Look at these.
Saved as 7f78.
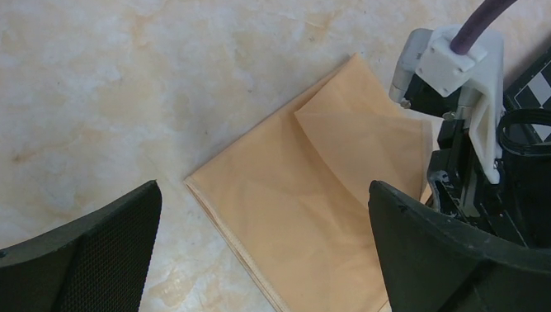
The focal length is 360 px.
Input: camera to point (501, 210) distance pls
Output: 7.0 in
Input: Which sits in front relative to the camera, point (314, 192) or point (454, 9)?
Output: point (314, 192)
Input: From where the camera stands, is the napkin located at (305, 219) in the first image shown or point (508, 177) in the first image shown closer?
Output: point (508, 177) in the first image shown
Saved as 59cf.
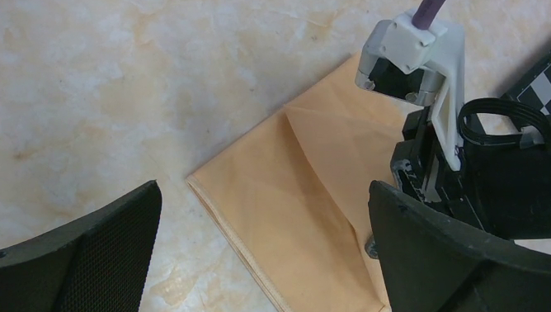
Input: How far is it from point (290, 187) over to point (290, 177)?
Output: 0.4 in
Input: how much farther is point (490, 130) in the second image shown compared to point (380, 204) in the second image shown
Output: 13.4 in
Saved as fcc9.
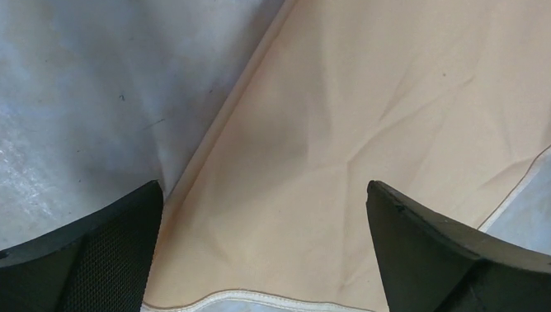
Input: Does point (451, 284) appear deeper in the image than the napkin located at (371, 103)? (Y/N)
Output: N
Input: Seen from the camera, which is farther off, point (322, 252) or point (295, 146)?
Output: point (322, 252)
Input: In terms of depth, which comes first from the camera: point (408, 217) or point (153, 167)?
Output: point (408, 217)
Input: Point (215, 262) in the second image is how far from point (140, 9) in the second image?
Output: 9.9 in
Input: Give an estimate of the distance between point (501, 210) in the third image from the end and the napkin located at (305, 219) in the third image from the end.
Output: 8.3 in
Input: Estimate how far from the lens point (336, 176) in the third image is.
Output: 7.6 in
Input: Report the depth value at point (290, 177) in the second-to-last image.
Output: 14.5 in
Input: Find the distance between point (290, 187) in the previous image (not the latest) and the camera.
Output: 14.4 in
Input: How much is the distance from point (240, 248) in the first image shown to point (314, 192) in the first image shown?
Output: 3.8 in
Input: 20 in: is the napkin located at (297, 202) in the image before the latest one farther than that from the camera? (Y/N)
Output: N
